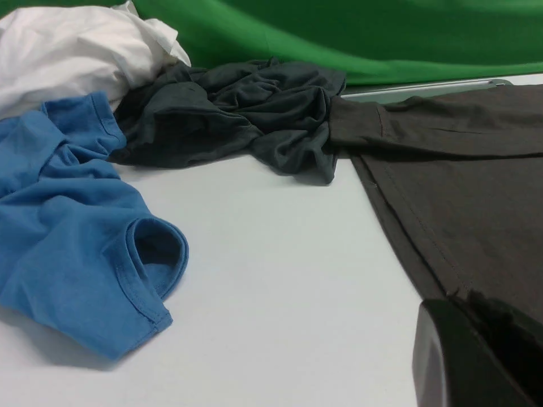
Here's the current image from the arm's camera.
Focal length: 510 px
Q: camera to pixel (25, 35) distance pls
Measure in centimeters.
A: 49.9
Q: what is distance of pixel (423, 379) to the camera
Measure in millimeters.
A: 110
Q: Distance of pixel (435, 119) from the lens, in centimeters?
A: 55.2
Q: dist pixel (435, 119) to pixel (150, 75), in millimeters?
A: 307
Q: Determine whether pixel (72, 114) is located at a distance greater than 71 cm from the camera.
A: nope
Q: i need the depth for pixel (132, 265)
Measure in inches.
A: 13.7
